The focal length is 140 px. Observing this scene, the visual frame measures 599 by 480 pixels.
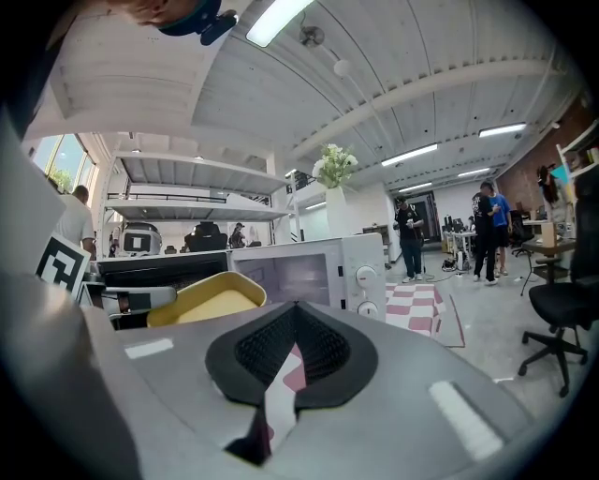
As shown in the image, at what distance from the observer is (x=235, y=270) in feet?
1.324

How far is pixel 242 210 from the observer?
53.97 inches

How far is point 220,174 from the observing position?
4.442 ft

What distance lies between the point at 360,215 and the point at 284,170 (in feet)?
10.304

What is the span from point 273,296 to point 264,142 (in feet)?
8.402

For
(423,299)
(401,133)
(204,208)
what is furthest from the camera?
(401,133)

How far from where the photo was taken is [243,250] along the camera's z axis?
0.389m

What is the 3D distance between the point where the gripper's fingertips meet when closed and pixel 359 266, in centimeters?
19.9

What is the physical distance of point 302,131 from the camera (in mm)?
2150

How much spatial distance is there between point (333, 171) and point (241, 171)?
126.7 cm

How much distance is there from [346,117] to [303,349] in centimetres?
260.9

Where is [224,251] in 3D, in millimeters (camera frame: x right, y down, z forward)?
(-225, 50, 390)

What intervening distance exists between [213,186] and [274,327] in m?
1.978

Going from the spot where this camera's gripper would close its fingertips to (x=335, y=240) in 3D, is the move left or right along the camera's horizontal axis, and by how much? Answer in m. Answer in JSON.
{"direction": "right", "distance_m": 0.086}

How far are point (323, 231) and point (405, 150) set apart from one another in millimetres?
3331

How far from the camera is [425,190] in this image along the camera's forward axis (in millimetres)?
4168

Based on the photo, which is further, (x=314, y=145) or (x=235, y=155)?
(x=235, y=155)

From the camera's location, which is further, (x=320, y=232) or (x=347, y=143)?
(x=320, y=232)

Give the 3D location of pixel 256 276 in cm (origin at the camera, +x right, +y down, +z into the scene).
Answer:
(-17.6, 16.9, 55.4)

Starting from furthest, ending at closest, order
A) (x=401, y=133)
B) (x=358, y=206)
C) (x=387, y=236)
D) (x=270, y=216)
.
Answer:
1. (x=358, y=206)
2. (x=387, y=236)
3. (x=401, y=133)
4. (x=270, y=216)

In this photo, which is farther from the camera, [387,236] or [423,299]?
[387,236]

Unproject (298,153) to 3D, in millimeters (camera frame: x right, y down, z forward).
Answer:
(-33, -1587, 2533)

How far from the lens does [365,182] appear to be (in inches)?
167.46

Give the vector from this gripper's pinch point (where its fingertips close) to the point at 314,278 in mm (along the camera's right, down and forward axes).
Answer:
(72, 137, 486)

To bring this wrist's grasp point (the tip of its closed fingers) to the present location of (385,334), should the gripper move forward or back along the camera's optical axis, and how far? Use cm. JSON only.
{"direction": "back", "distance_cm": 4.9}

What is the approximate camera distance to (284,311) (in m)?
0.091

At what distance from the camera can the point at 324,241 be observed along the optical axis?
0.316m
